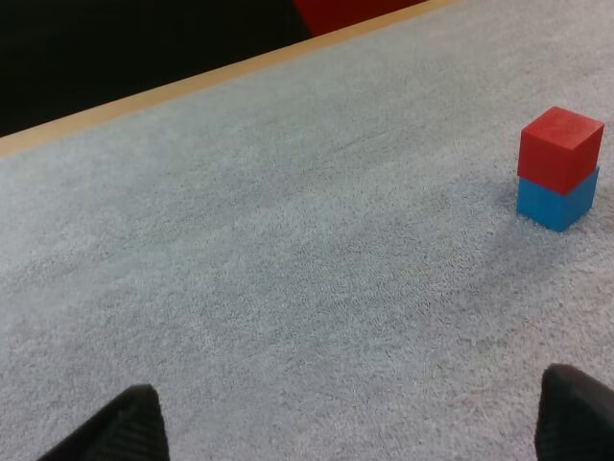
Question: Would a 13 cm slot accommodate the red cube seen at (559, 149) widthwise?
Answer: Yes.

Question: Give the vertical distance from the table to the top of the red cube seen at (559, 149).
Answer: 7.7 cm.

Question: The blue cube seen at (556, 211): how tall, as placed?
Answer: 3.1 cm.

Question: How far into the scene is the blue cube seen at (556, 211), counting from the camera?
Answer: 42.5 cm.

